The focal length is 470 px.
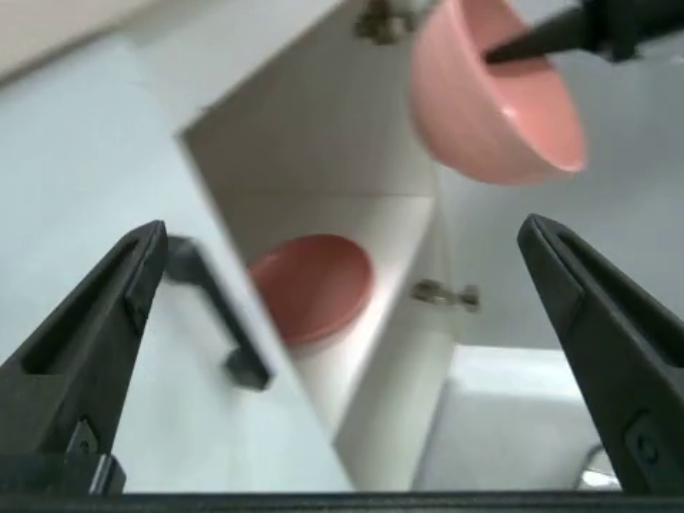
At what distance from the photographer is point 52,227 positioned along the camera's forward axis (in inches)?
5.36

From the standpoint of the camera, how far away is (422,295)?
75.7 centimetres

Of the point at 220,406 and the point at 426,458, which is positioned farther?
the point at 426,458

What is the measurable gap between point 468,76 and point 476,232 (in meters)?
0.385

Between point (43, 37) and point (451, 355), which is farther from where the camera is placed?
point (451, 355)

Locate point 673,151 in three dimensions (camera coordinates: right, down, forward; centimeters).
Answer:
(36.0, -11.3, 52.5)

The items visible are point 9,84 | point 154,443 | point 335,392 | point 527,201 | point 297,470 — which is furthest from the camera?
point 527,201

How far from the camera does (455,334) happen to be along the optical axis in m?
0.785

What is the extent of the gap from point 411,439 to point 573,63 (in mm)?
534

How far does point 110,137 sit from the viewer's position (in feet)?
0.501

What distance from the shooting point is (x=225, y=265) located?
8.65 inches

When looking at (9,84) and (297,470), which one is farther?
(297,470)

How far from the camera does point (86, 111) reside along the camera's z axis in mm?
144

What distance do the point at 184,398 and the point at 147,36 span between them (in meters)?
0.144

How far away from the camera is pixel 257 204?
30.49 inches

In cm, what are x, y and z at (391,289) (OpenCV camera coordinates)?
(5.8, 4.0, 55.1)

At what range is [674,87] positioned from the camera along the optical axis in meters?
0.488

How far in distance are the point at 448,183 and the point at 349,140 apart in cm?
14.2

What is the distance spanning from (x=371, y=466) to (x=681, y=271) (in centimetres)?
48.5

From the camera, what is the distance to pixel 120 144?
0.157 metres

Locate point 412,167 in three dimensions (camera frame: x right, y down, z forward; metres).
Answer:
(0.094, -0.117, 0.625)

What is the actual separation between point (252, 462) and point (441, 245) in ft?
1.610

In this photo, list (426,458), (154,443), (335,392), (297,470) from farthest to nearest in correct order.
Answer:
(426,458)
(335,392)
(297,470)
(154,443)
